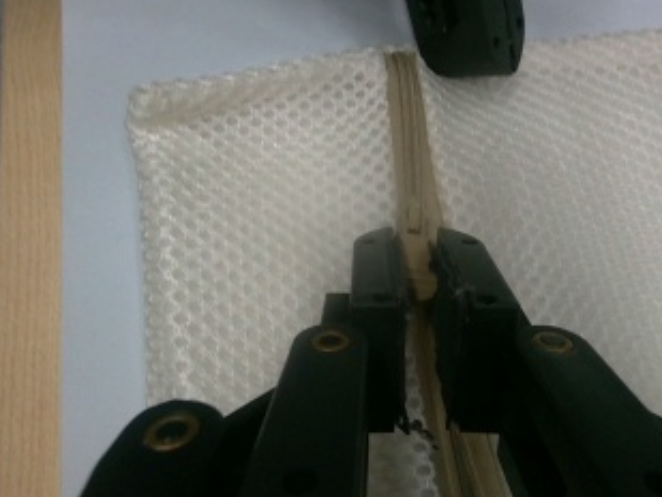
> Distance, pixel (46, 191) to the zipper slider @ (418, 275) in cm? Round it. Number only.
12
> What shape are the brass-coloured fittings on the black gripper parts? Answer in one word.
Round
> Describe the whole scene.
A white mesh fabric item with a tan zipper strip lies on a pale bluish-grey surface, with a light wood-coloured strip along the left edge. Black gripper fingers reach in from the bottom and hold the area around the zipper. Part of another black object is visible at the top.
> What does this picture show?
A black robotic gripper is closing around a tan zipper on a white mesh fabric item.
